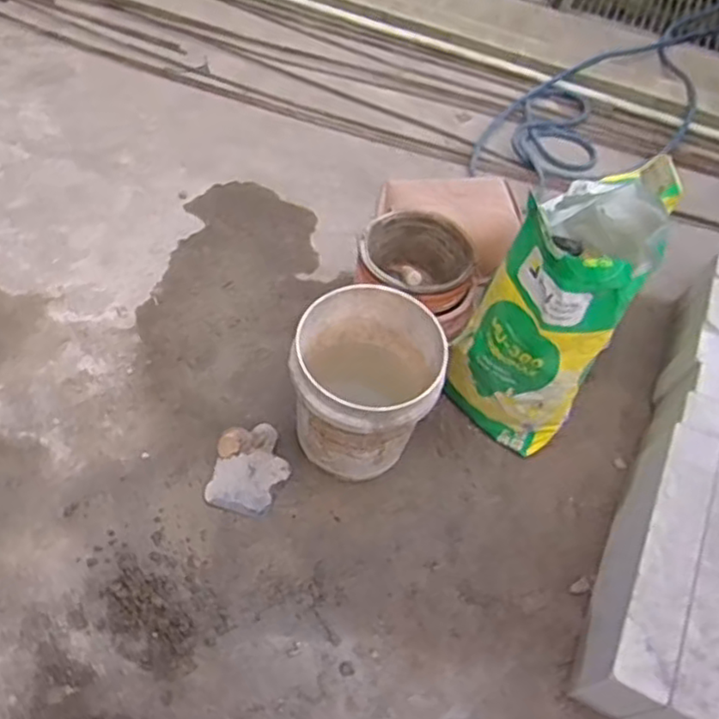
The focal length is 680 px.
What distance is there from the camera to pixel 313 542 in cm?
150.0

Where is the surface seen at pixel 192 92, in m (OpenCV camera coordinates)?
(-0.599, -0.943, 2.431)

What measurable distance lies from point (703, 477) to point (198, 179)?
5.317 ft

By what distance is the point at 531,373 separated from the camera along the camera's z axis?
5.013 ft

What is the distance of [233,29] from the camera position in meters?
2.67

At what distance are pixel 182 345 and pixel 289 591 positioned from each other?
709 mm

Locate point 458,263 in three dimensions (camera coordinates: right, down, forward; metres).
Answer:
(0.229, -0.227, 1.709)

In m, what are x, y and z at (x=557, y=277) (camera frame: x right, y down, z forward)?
(0.363, -0.150, 1.355)

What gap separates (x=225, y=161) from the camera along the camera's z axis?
2244 millimetres

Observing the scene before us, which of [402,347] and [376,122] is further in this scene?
[376,122]

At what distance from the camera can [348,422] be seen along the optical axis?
1.34 metres

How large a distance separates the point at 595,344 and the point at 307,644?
0.85 meters

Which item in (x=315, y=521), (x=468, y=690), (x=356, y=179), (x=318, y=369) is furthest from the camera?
(x=356, y=179)

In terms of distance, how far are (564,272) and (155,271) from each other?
111.4 cm

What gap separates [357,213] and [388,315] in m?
0.71

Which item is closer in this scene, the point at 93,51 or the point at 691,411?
the point at 691,411

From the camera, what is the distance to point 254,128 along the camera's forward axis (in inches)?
92.75

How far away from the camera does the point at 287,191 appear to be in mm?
2209

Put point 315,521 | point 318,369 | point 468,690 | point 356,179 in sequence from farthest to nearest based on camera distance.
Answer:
point 356,179, point 318,369, point 315,521, point 468,690

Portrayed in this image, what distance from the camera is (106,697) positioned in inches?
48.50

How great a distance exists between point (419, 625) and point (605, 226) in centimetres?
93.9

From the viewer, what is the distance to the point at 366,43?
2.71 meters

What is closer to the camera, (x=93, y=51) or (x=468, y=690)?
(x=468, y=690)
